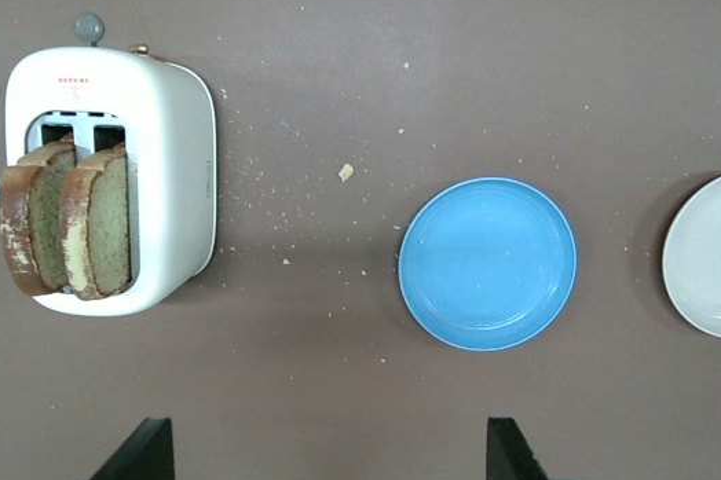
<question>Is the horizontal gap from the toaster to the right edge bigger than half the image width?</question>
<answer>yes</answer>
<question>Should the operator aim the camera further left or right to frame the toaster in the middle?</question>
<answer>left</answer>
